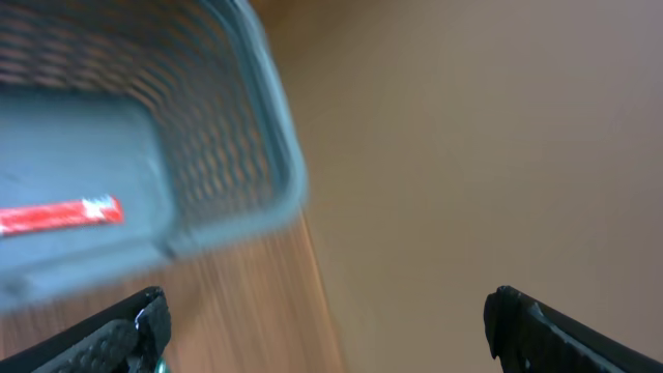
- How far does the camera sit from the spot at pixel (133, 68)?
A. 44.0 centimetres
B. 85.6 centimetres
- A
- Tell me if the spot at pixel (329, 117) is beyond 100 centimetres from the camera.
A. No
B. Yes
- A
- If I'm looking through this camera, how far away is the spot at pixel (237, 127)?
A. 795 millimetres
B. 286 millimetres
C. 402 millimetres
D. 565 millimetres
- C
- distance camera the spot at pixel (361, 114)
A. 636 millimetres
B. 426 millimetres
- A
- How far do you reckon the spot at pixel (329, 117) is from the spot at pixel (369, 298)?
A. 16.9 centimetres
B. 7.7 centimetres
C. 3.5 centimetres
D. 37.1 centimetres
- D
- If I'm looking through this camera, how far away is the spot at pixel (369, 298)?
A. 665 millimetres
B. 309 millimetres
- A
